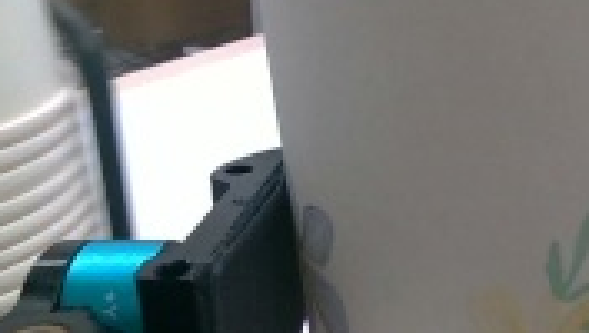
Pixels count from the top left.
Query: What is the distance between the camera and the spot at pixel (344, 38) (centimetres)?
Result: 7.0 cm.
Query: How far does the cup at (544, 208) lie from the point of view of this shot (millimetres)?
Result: 65 mm.
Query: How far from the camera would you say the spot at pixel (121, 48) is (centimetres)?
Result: 275.8 cm.
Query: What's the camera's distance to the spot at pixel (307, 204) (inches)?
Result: 3.3 in.
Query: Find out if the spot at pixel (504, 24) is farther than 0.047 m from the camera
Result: Yes.
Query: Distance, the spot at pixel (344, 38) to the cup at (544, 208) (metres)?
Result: 0.025 m.
